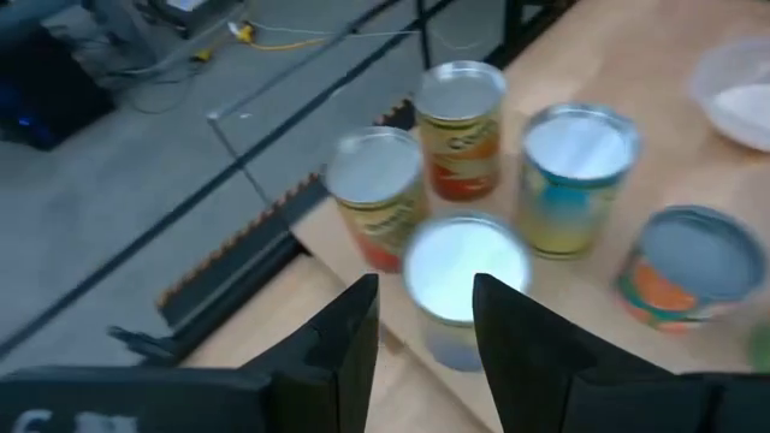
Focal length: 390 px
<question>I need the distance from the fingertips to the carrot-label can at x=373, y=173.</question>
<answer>About 6.5 inches from the carrot-label can at x=373, y=173.</answer>
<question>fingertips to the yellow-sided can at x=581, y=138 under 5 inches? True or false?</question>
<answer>False</answer>
